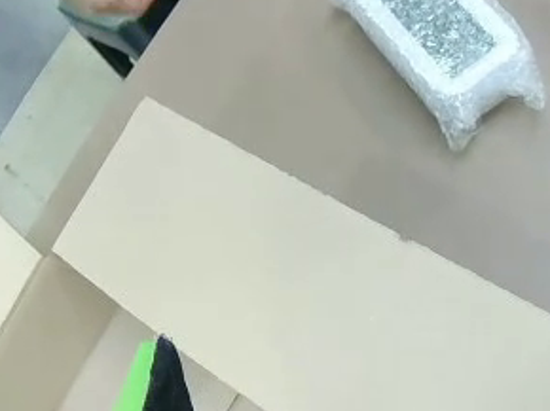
Of the spot at x=323, y=150 and the cardboard box @ x=283, y=290, nearest the camera position is the cardboard box @ x=283, y=290.
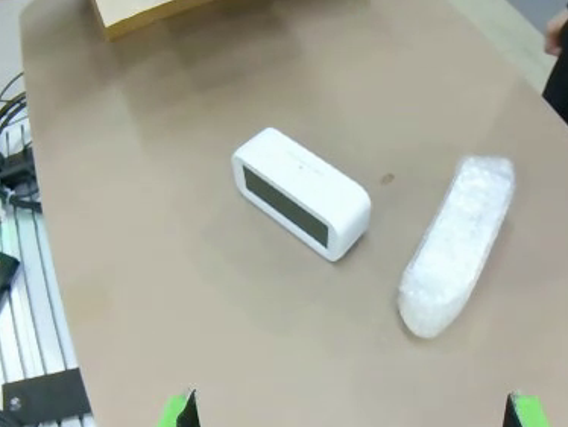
Of the bare clock @ x=299, y=192 and the spot at x=243, y=2, nearest the camera position is the bare clock @ x=299, y=192.
